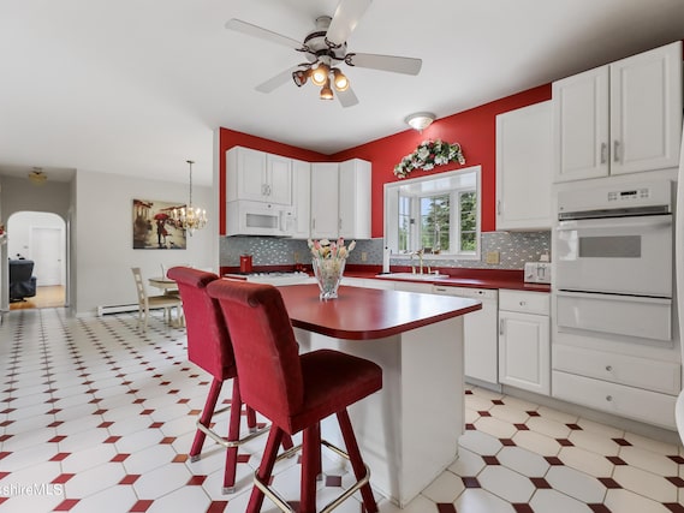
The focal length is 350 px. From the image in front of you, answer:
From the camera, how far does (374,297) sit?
6.87ft

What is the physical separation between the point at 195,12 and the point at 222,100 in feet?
4.16

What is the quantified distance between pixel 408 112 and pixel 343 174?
1257 millimetres

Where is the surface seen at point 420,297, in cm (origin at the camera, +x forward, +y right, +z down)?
(212, 49, 25)

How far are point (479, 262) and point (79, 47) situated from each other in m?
3.82

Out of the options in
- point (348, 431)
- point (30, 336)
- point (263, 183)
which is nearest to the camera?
point (348, 431)

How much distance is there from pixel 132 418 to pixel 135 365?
4.47ft

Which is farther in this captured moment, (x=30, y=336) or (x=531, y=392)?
(x=30, y=336)

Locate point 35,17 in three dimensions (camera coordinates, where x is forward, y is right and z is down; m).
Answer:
(2.31, -1.96, -1.54)

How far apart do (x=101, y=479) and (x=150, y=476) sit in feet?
0.78

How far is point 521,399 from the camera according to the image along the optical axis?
2719mm

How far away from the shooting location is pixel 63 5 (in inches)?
86.2

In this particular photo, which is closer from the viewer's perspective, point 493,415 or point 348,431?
point 348,431

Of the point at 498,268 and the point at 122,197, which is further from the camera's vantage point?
the point at 122,197

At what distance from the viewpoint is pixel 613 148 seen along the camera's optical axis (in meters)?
2.26

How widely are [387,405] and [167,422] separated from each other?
173 cm

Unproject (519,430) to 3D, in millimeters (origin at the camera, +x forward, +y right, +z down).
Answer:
(2243, 1181, 1153)

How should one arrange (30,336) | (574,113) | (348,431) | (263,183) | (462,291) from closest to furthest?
(348,431)
(574,113)
(462,291)
(263,183)
(30,336)

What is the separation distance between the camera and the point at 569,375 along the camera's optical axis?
7.81ft

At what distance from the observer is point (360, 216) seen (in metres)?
4.52

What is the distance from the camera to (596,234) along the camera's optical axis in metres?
2.25

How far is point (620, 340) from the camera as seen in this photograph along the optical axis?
2.17 meters

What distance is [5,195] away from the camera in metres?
7.14
